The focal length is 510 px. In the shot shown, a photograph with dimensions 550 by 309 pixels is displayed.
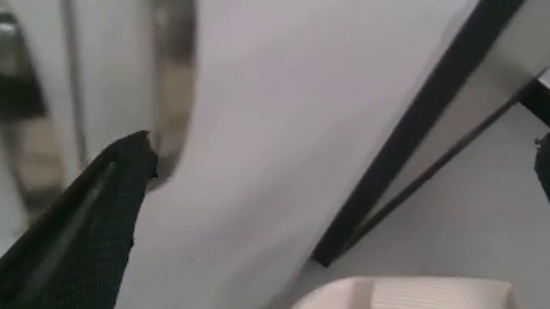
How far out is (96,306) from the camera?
9.7cm

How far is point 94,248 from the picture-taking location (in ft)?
0.313

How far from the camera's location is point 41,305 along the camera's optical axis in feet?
0.255

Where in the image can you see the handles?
(168, 29)

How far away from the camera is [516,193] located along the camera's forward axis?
933mm

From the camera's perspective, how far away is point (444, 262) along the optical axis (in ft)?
2.683

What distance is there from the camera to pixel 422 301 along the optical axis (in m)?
0.239

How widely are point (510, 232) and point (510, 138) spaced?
21.0cm

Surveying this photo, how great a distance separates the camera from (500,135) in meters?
0.992

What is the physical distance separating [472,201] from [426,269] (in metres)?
0.173

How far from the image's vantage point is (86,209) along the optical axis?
0.322ft

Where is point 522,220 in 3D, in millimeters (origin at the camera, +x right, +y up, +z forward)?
(456, -121, 909)

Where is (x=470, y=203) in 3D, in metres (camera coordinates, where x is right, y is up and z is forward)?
(0.350, -0.086, 0.889)
